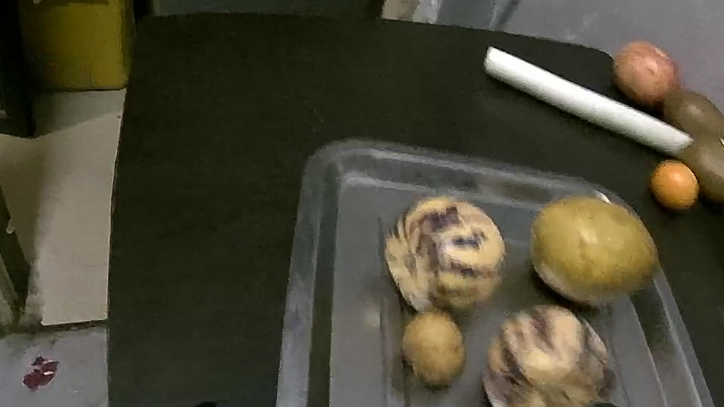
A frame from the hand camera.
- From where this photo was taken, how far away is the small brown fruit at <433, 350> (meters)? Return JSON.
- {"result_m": 0.228}
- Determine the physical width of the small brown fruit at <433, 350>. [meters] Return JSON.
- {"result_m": 0.030}
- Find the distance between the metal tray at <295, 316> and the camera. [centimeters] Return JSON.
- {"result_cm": 23.0}
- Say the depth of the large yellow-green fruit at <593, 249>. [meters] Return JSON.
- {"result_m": 0.261}
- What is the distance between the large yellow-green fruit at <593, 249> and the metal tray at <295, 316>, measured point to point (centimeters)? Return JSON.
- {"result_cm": 14.2}
